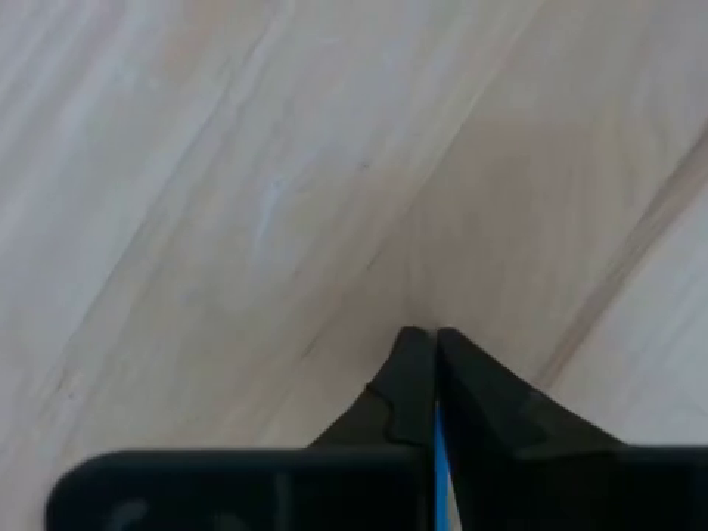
Using depth, how far is the surface at (224, 369) from the surface at (474, 217)?
[A] 3 centimetres [B] 6 centimetres
B
What's the depth of the surface at (412, 289) in this frame?
[A] 10 centimetres [B] 3 centimetres [C] 5 centimetres
A
Give the 3D distance separating the surface at (412, 289) and the surface at (379, 59).
[A] 3 centimetres [B] 7 centimetres [C] 12 centimetres [D] 5 centimetres
D
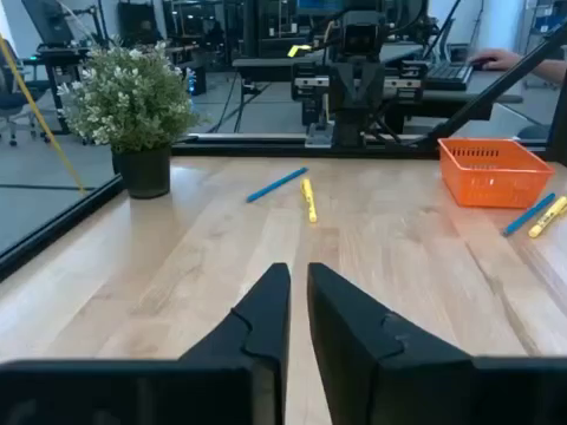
Using depth, how far is the surface at (462, 303) from the surface at (122, 150)?
[A] 24 centimetres [B] 159 centimetres [C] 85 centimetres [D] 45 centimetres
D
What's the depth of the surface at (20, 281) in this frame?
[A] 38 centimetres [B] 25 centimetres [C] 16 centimetres
A
Give the 3D distance separating the surface at (522, 163) and the surface at (49, 82).
[A] 825 centimetres [B] 238 centimetres [C] 443 centimetres [D] 1535 centimetres
C
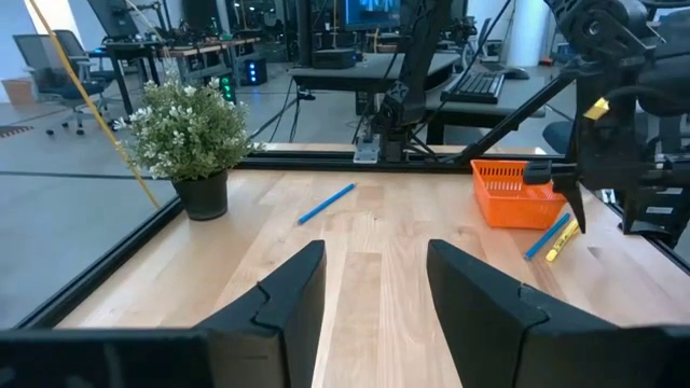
Using depth, how far is the surface at (254, 37) from the surface at (233, 50)?
[A] 35 centimetres [B] 21 centimetres
A
What's the depth of the surface at (254, 37) in this frame?
[A] 1699 centimetres [B] 484 centimetres [C] 907 centimetres [D] 3183 centimetres
B
Give the 3D distance separating the surface at (174, 35) and the surface at (222, 50).
[A] 48 centimetres [B] 82 centimetres
B
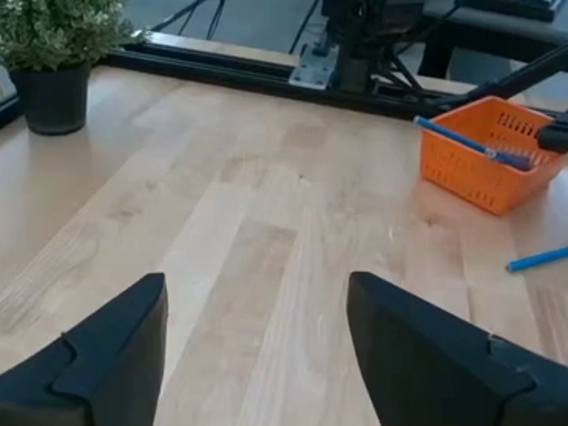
Using depth, how far is the surface at (206, 10) from the surface at (266, 192)?
[A] 75 centimetres [B] 339 centimetres [C] 719 centimetres [D] 159 centimetres
B
What's the depth of the surface at (210, 196) in this frame?
[A] 47 centimetres [B] 97 centimetres
A
Give the 3D distance separating the surface at (480, 240) and the surface at (96, 3).
[A] 21 centimetres [B] 41 centimetres
B
